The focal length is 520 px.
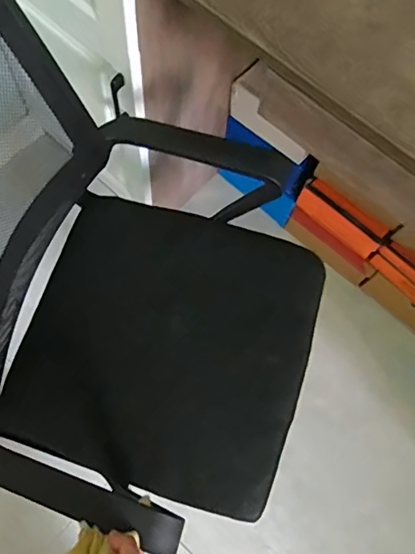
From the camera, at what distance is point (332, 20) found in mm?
580

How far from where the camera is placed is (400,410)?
1.239m

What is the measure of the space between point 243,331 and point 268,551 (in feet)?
1.790

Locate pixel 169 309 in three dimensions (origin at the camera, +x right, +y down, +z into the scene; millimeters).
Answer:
(-64, 54, 867)

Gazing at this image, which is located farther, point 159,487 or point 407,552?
point 407,552

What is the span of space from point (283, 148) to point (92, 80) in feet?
1.370

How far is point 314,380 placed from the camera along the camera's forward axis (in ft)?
4.174

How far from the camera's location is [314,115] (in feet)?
1.907

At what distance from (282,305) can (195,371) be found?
178mm

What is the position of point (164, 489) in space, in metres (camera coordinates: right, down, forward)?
(-0.064, 0.314, 0.757)

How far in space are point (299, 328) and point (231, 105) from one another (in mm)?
567

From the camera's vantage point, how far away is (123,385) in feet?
2.687

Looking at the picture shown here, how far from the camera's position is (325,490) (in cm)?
115.4

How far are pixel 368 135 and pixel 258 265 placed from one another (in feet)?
1.221

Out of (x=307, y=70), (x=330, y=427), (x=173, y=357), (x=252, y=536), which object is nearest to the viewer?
(x=307, y=70)

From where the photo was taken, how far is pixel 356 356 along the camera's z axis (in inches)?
51.13

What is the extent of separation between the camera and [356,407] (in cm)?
124.7

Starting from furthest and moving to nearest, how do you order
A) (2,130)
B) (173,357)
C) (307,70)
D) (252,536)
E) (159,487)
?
(252,536), (173,357), (159,487), (2,130), (307,70)

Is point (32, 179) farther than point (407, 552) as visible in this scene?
No

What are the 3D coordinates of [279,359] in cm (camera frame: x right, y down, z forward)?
(11.3, 13.2, 83.6)

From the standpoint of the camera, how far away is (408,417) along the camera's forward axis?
1233 mm

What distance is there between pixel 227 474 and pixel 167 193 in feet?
2.413
